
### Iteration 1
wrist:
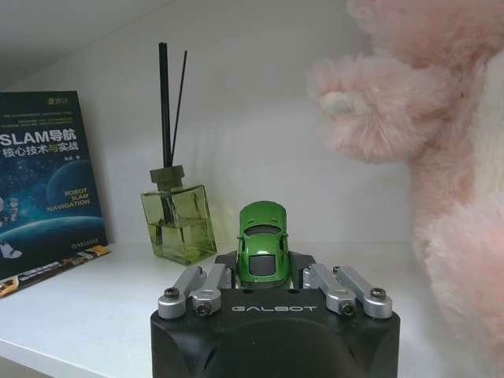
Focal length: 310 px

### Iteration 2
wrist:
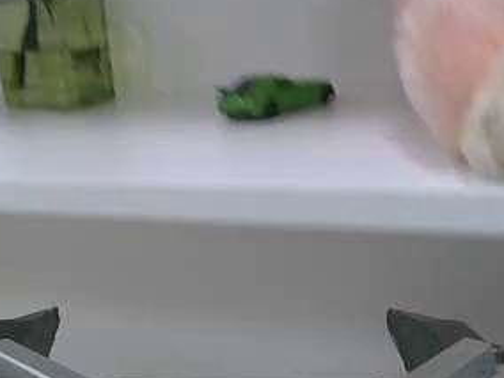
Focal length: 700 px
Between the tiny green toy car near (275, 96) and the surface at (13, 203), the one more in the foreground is the surface at (13, 203).
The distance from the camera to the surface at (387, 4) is 0.450 m.
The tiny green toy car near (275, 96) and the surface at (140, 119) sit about 0.088 m from each other.
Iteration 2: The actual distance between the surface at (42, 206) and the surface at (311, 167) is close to 0.128 m.
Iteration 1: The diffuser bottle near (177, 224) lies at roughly 0.334 m from the camera.
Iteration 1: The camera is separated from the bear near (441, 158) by 0.159 m.
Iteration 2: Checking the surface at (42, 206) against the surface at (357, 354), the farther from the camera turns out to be the surface at (357, 354).
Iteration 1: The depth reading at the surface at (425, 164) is 0.163 m.
